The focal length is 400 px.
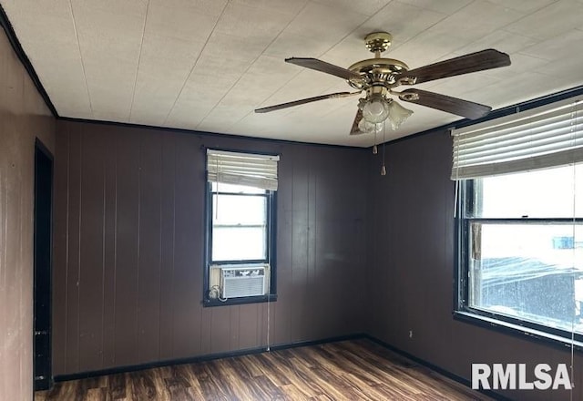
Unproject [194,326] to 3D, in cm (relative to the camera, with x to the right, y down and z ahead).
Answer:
(-98, 128, 406)

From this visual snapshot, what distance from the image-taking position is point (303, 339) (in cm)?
460

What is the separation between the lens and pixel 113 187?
3.77 m

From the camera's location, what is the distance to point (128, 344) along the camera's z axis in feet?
12.5

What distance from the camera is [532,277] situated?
3.11 m

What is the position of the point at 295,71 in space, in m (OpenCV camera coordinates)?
(0.02, -0.77, 2.39)

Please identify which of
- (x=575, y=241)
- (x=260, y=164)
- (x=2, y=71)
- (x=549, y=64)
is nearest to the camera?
(x=2, y=71)

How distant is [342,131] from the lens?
4059mm

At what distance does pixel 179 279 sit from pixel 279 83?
2.34 metres

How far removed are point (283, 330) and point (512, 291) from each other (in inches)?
93.1

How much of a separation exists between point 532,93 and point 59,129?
12.6ft

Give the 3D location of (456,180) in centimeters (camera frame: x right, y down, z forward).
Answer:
(150, -18, 363)

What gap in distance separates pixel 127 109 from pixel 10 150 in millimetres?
1441

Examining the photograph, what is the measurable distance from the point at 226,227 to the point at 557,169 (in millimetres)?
3004

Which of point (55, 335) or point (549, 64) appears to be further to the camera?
point (55, 335)

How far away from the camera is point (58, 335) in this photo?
3.56 metres

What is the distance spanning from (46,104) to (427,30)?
2778mm

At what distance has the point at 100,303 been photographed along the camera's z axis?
3705mm

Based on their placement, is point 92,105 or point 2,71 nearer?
point 2,71

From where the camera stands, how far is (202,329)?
4.10m

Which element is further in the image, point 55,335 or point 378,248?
point 378,248

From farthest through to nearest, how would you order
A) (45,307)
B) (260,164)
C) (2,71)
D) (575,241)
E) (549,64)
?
(260,164) > (45,307) > (575,241) > (549,64) > (2,71)

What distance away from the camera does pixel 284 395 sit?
334 cm
